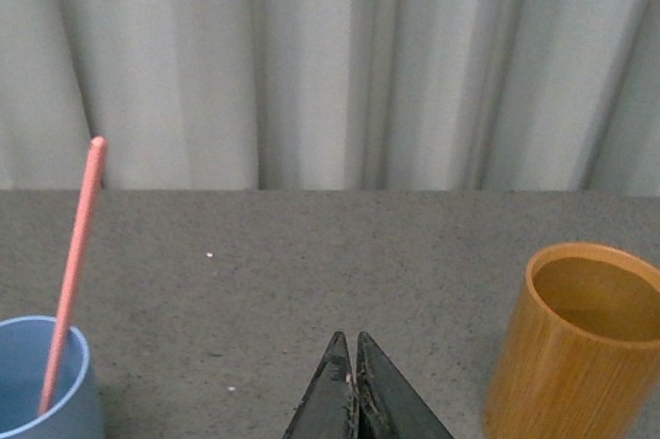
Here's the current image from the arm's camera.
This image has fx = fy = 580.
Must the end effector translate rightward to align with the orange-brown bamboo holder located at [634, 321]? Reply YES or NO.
YES
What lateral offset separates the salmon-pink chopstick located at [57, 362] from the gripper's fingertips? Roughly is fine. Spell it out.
Left: thirteen centimetres
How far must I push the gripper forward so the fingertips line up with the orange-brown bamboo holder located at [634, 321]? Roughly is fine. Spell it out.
Nineteen centimetres
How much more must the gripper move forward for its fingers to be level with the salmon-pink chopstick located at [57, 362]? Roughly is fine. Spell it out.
Fifteen centimetres
